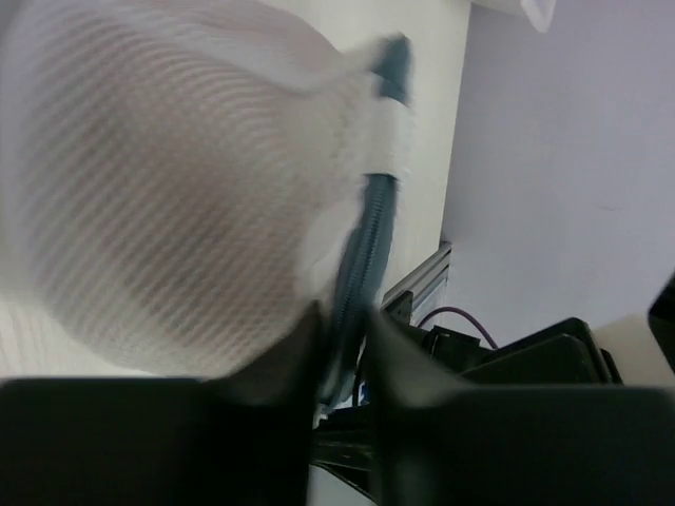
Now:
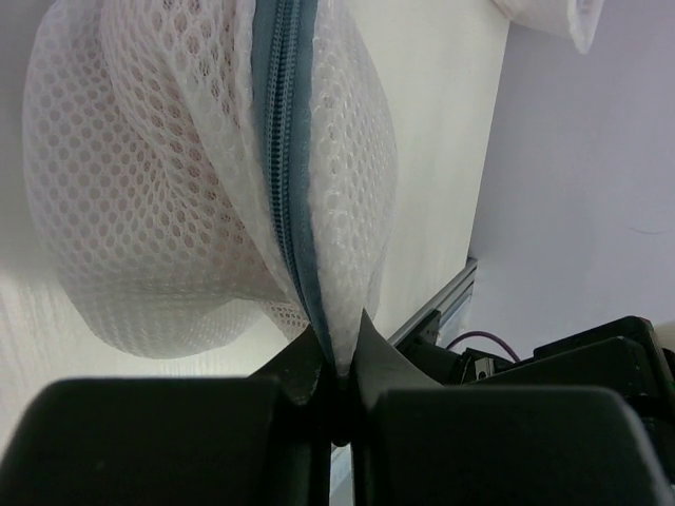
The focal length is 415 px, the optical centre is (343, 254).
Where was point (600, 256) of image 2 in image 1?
[568, 235]
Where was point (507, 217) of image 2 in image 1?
[478, 200]
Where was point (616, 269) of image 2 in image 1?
[584, 246]
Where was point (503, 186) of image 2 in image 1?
[473, 168]
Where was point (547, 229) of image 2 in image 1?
[517, 210]
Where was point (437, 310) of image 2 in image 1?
[408, 291]
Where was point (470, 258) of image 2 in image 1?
[444, 242]
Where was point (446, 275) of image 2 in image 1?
[417, 257]
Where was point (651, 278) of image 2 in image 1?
[617, 254]
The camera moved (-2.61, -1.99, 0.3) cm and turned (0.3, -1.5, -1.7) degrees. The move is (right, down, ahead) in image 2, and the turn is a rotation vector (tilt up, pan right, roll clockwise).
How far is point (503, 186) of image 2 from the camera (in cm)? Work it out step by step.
In image 1: (473, 168)
Lens distortion: small
With the camera's turn undone = (473, 168) rotated by (-0.3, 1.5, 1.7) degrees = (487, 174)
Shift in x = 487 - 503 = -16 px
Pixels from centre = 487 - 343 = 144 px
Depth = (focal length × move right - pixels from centre × move ahead) / shift = (415 × (-2.61) - 144 × 0.3) / (-16) = (-1083.15 - 43.2) / (-16) = -1126.35 / (-16) = 70.4 cm
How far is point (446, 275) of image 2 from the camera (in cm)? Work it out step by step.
In image 1: (417, 257)
Lens distortion: small
With the camera's turn undone = (417, 257) rotated by (-0.3, 1.5, 1.7) degrees = (428, 262)
Shift in x = 428 - 446 = -18 px
Pixels from centre = 428 - 343 = 85 px
Depth = (focal length × move right - pixels from centre × move ahead) / shift = (415 × (-2.61) - 85 × 0.3) / (-18) = (-1083.15 - 25.5) / (-18) = -1108.65 / (-18) = 61.6 cm
